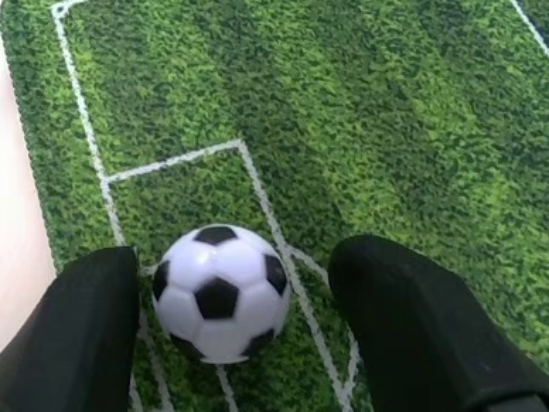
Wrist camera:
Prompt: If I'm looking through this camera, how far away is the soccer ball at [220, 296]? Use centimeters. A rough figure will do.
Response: 9 cm

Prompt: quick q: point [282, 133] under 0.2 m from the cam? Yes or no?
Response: Yes

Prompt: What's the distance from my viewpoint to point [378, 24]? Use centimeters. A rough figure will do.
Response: 14 cm

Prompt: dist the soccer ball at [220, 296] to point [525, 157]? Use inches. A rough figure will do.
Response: 3 in

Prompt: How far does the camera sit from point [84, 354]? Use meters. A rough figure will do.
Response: 0.06 m

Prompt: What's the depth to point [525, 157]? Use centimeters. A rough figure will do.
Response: 13 cm

